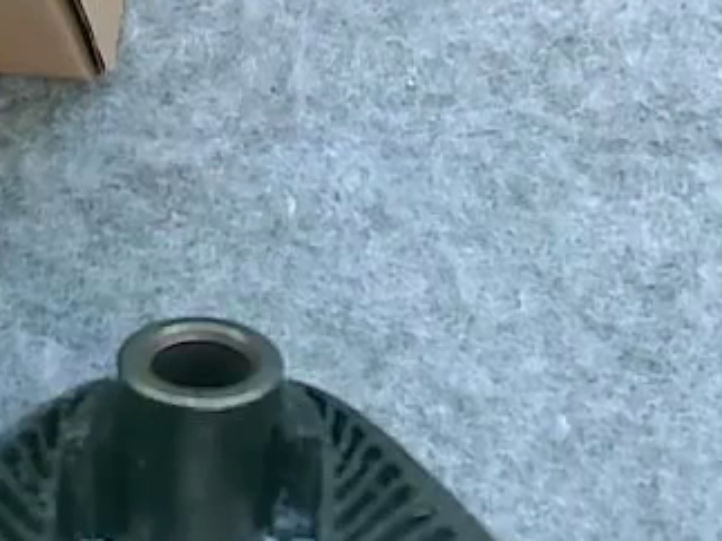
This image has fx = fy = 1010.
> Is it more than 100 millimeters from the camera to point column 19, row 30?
yes
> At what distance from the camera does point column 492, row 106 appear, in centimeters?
It's about 19.6 centimeters away.
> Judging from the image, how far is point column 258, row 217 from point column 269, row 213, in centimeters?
I'd say 0.2 centimeters.
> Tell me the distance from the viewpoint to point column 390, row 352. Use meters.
Maybe 0.183 meters.
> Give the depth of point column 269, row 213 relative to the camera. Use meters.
That's 0.188 meters.
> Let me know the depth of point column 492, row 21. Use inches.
Roughly 7.9 inches from the viewpoint.
